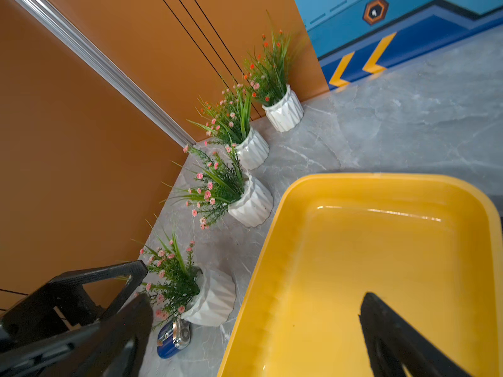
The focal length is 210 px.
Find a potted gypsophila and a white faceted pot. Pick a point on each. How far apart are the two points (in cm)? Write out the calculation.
Potted gypsophila: pixel (269, 67), depth ~ 48.3 cm
White faceted pot: pixel (285, 113), depth ~ 54.0 cm
Offset in the image plane ~ 9.2 cm
Depth offset = 54.0 - 48.3 = 5.7 cm
Total distance = sqrt(offset in the image plane**2 + depth offset**2) = sqrt(9.2**2 + 5.7**2) = 10.8 cm
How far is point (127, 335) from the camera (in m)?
0.078
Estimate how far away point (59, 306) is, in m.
0.199
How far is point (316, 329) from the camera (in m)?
0.296
